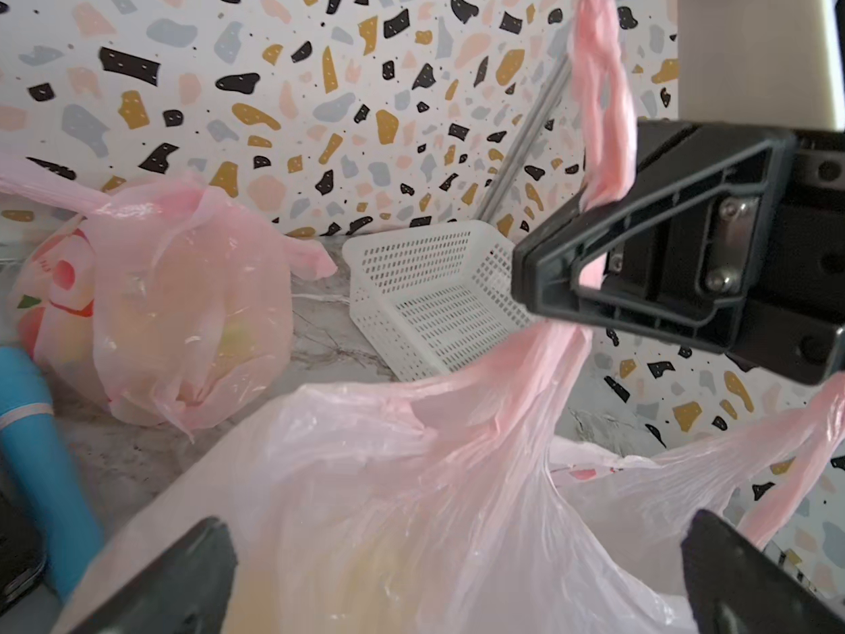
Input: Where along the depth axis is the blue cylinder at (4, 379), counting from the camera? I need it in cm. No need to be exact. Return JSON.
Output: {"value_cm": 35}
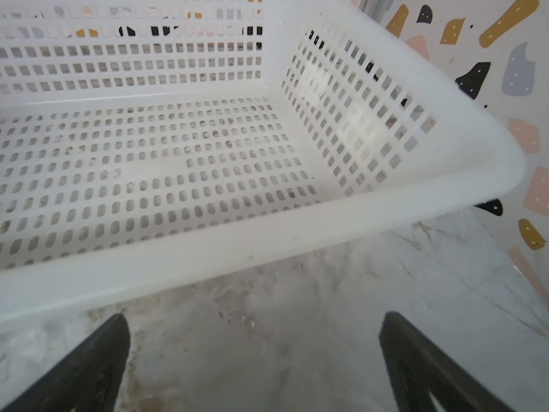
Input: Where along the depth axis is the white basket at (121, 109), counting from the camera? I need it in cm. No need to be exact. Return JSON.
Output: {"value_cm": 25}
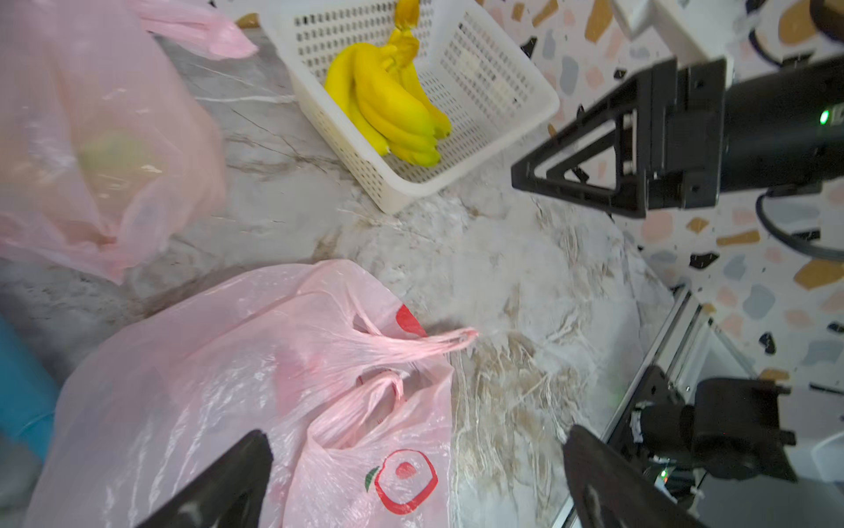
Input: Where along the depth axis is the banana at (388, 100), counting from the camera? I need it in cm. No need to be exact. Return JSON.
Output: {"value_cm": 34}
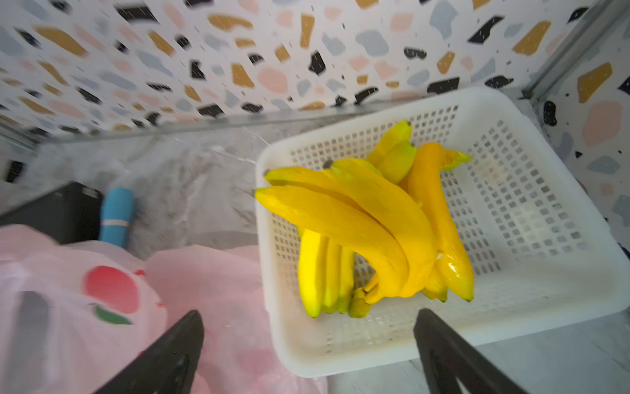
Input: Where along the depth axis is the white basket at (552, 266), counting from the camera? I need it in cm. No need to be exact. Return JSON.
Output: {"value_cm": 24}
